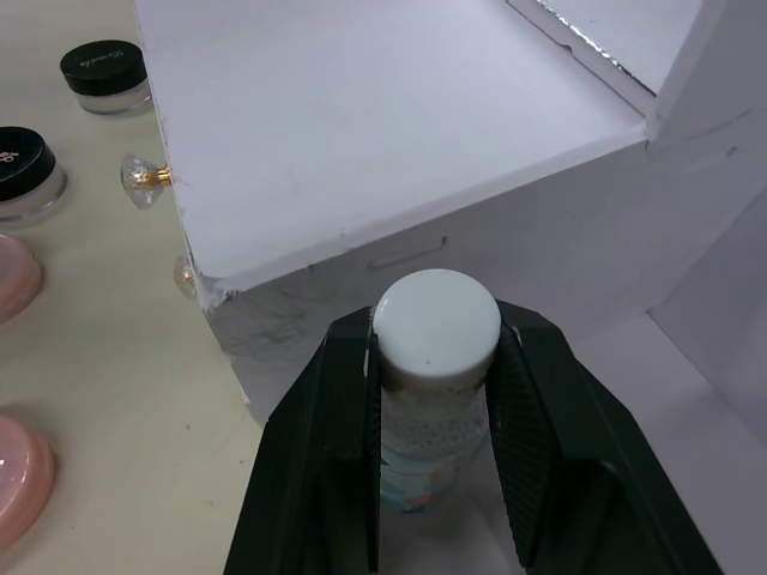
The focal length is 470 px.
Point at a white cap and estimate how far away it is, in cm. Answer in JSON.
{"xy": [438, 318], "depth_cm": 8.4}
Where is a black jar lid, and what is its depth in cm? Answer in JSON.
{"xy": [28, 161], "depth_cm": 25.4}
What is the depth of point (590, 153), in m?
0.110
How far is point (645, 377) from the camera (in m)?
0.197
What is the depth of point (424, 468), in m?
0.116
